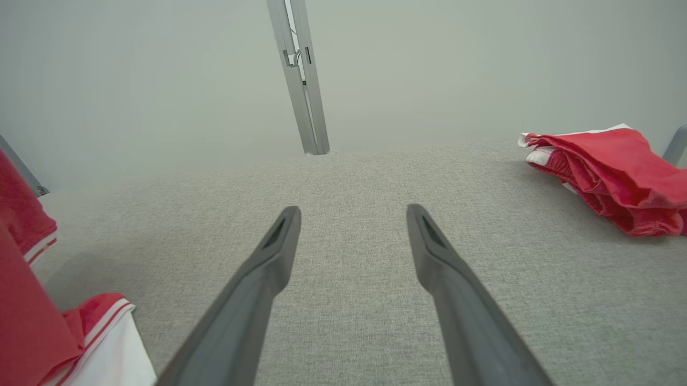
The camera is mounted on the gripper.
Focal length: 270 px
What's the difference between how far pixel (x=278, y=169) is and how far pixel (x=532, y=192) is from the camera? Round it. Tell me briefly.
I'd say 12 centimetres.
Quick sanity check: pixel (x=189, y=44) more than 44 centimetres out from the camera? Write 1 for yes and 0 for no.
1
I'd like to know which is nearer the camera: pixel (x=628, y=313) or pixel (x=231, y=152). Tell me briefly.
The nearer one is pixel (x=628, y=313).
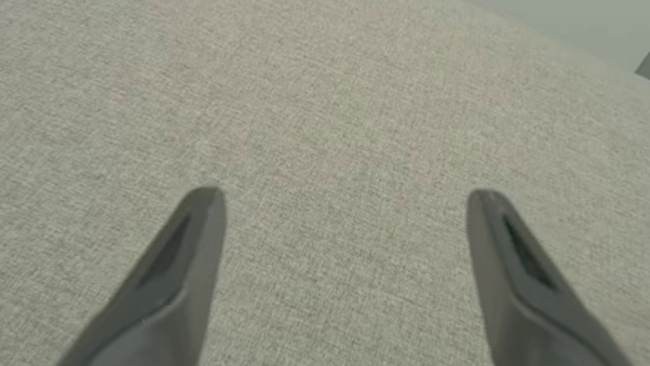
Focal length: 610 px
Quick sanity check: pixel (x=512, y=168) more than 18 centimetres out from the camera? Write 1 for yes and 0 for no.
1
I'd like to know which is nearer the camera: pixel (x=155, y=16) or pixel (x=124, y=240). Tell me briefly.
The nearer one is pixel (x=124, y=240).
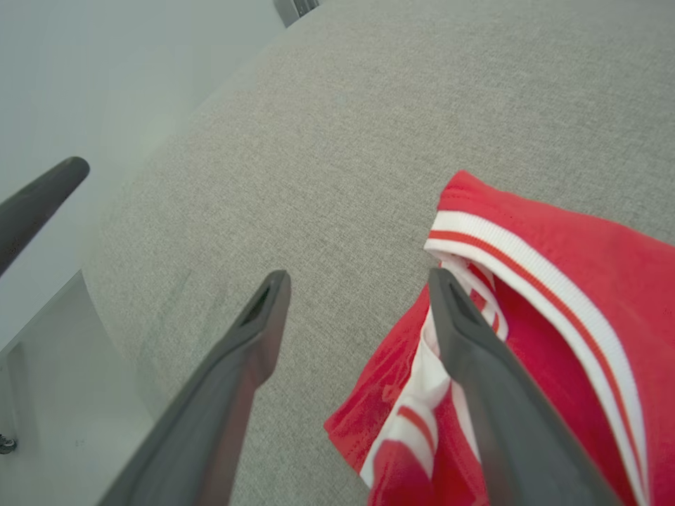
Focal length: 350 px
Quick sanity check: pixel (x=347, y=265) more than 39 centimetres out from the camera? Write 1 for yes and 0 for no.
0
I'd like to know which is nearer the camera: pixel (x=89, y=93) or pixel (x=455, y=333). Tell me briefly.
The nearer one is pixel (x=455, y=333).
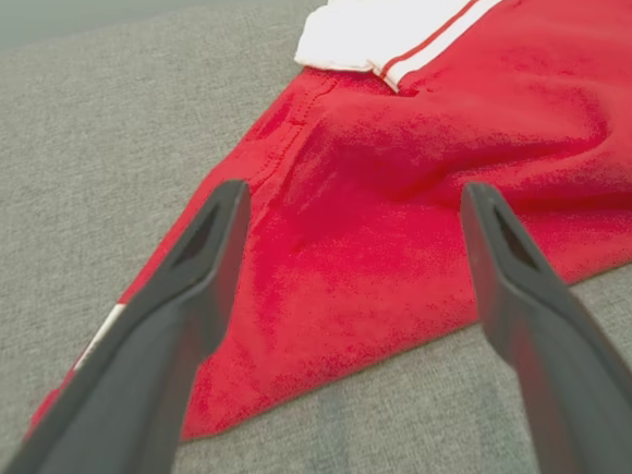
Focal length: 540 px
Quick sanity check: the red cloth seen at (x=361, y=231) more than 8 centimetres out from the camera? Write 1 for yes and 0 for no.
1
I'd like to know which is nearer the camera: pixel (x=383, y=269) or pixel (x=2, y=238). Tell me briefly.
The nearer one is pixel (x=383, y=269).
